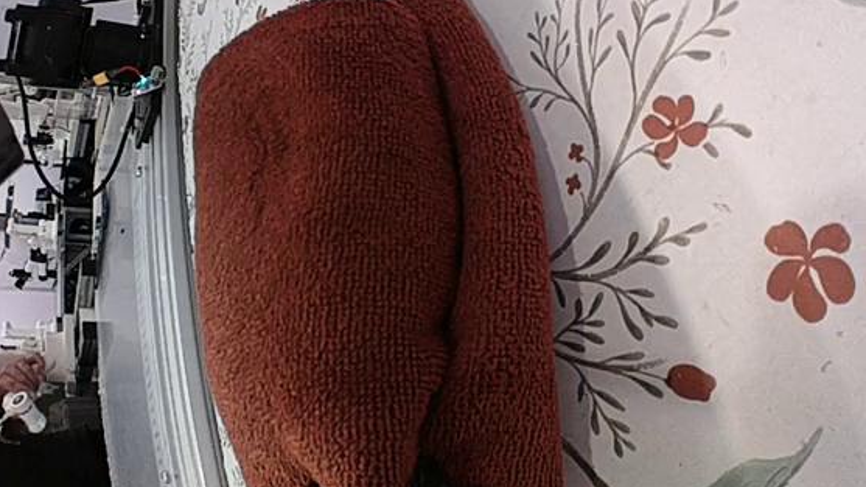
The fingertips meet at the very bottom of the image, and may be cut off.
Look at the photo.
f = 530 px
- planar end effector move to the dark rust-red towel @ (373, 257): left: 0 centimeters / up: 4 centimeters
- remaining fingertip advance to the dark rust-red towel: 2 centimeters
